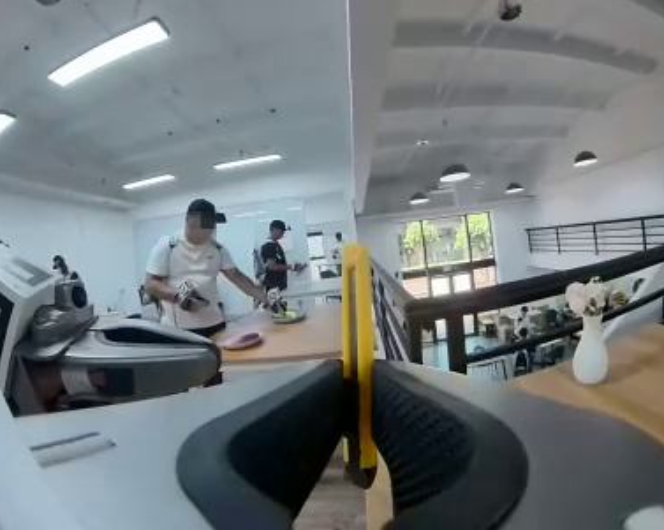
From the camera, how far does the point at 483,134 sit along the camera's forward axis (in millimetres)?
4982

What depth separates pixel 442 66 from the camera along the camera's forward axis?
3.069 meters

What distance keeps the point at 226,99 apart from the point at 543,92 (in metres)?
5.830

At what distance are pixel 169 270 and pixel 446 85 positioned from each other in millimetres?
4660

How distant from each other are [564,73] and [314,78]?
436.9cm

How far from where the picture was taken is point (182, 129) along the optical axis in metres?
4.240

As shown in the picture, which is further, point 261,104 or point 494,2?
point 261,104

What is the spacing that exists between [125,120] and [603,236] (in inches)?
392.09

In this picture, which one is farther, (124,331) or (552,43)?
(552,43)

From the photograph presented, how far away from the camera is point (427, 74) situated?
331.6 centimetres

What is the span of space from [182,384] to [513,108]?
610.1 cm

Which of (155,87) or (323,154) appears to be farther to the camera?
(323,154)

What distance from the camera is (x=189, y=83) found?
3.008 meters

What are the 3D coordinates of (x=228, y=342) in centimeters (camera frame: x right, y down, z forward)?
(-58.0, 44.0, 145.6)

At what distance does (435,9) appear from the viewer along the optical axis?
6.688ft

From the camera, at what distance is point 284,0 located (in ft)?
6.179

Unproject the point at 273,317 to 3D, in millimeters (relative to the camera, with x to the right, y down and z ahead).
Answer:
(-423, 388, 1942)

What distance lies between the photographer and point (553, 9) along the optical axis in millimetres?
1659

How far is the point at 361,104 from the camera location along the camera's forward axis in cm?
158.9

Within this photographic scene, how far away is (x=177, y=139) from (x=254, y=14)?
3.239 meters

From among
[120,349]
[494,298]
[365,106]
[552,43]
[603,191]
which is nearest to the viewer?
[120,349]

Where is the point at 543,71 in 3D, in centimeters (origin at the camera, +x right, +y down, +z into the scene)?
(352.8, -315.6, 291.1)

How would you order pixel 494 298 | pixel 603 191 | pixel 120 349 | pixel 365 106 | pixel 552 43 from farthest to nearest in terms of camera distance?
pixel 603 191
pixel 552 43
pixel 365 106
pixel 494 298
pixel 120 349
